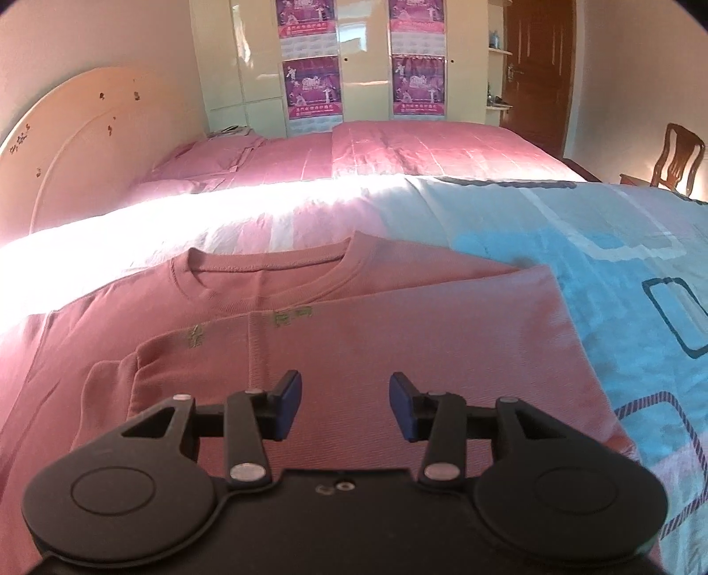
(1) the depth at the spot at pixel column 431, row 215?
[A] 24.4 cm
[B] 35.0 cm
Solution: B
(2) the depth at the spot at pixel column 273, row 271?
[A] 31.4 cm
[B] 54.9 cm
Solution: A
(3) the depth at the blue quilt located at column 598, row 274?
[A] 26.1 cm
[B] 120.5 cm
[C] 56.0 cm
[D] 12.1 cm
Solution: A
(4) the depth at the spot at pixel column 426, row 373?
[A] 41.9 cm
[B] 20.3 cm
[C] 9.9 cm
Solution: B
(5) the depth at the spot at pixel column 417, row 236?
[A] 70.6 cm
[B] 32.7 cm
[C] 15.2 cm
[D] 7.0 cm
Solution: B
